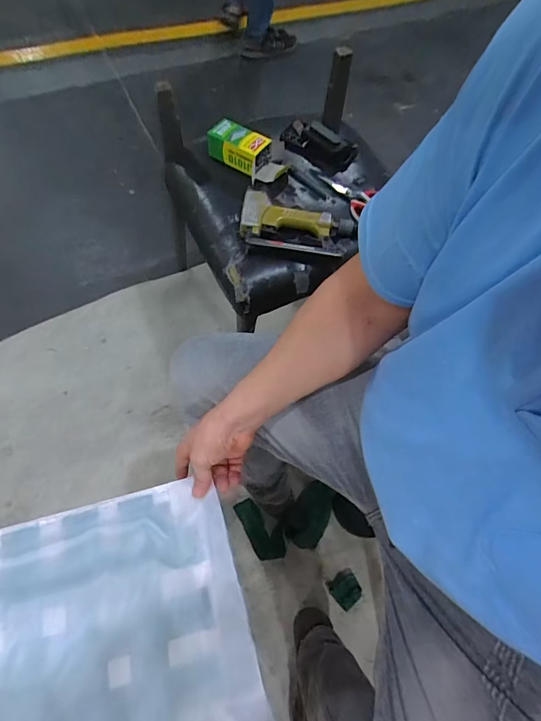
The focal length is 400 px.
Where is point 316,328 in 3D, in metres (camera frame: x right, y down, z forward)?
(0.051, -0.035, 0.443)

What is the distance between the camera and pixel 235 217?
0.77 m

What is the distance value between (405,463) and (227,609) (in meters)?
0.31

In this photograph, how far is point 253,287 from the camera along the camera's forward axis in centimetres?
71.0

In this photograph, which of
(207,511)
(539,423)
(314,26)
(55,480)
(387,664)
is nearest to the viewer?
(539,423)

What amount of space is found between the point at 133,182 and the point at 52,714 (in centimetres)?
142.9

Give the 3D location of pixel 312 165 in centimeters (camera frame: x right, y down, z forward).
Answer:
(8.9, -41.7, 85.1)

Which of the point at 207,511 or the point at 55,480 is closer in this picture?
the point at 207,511

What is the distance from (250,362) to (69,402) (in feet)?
2.39

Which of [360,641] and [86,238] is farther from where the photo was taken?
[86,238]

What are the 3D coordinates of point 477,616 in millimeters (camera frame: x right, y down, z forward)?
(176, 217, 338)

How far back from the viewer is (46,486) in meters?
0.94

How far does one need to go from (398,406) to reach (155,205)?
1.29 meters

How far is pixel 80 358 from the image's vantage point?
1130 millimetres

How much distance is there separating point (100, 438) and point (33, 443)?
16.5 cm

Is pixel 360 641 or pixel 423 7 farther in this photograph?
pixel 423 7

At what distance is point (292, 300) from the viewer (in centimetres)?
76.1

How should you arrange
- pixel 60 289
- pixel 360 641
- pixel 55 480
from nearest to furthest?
pixel 360 641 → pixel 55 480 → pixel 60 289

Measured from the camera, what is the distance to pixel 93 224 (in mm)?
1375

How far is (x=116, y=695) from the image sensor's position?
0.47m

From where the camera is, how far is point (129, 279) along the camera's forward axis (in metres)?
1.33

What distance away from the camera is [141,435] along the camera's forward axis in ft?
3.39

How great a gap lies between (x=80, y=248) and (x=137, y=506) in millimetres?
1070
